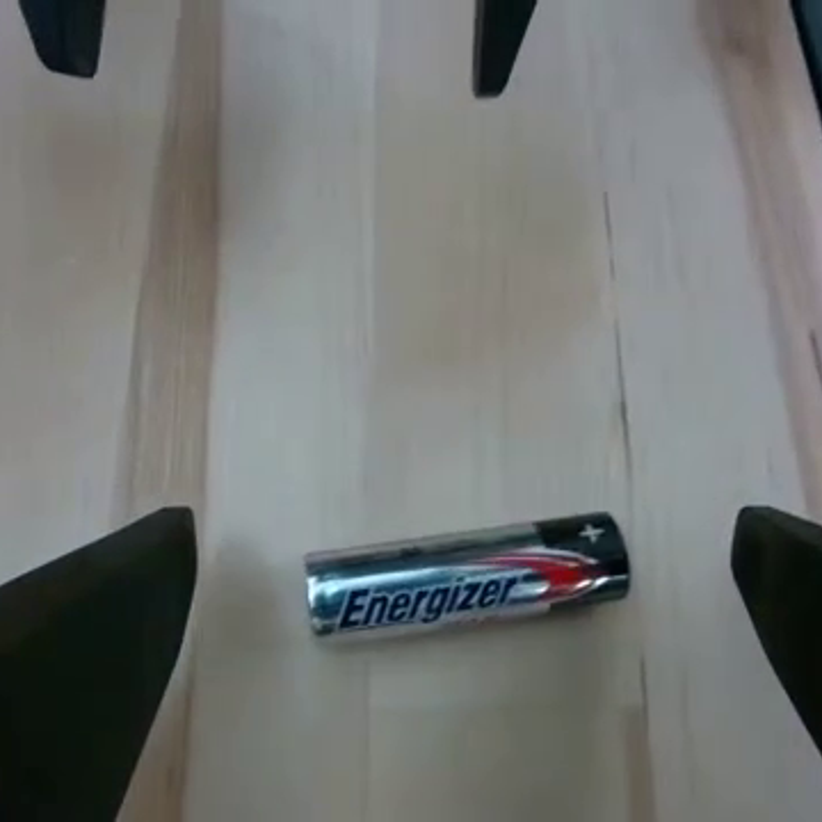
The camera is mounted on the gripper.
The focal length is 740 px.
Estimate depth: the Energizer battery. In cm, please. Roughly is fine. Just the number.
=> 11
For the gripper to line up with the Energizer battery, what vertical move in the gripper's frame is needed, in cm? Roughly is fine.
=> down 1
